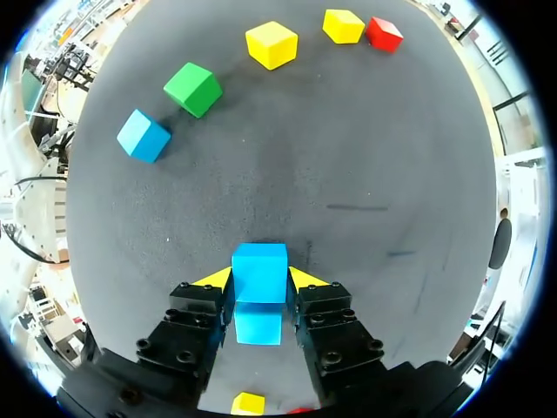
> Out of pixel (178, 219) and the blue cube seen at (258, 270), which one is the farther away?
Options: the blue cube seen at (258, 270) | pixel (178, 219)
pixel (178, 219)
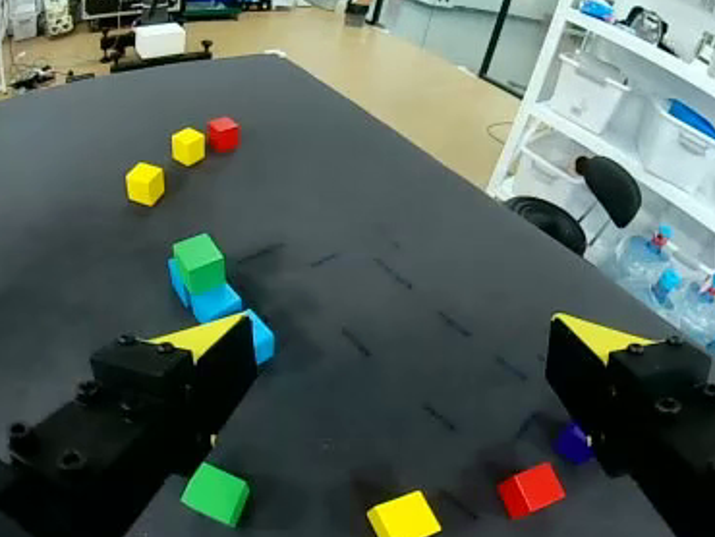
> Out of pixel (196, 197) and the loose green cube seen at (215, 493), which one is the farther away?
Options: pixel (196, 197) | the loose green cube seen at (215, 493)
pixel (196, 197)
